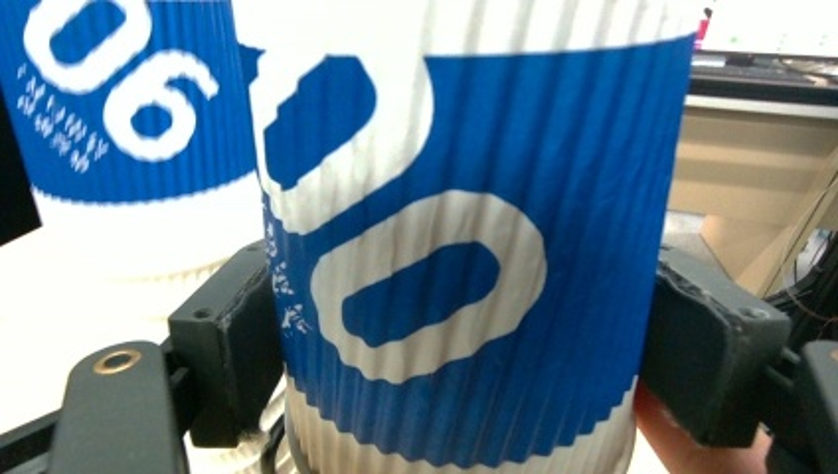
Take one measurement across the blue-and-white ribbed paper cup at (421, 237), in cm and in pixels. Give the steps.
Actual size ≈ 5.3 cm
Edges: (267, 237), (659, 237)
Size in pixels = 659 − 267 = 392 px
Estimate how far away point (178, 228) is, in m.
0.13
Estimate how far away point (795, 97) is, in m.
0.94
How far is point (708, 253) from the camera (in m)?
1.89
